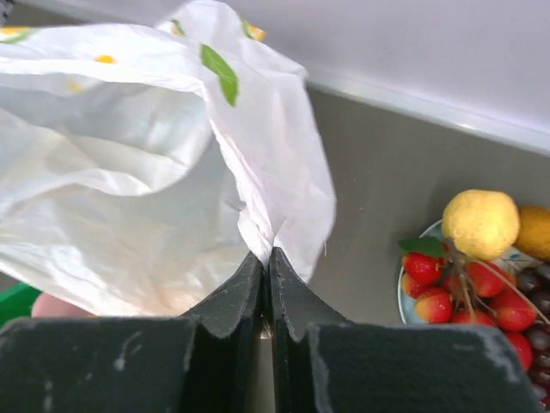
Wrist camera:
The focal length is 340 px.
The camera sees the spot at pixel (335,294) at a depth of 16.8 inches.
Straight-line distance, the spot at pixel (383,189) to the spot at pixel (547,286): 7.9 inches.
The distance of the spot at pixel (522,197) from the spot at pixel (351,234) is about 8.4 inches.
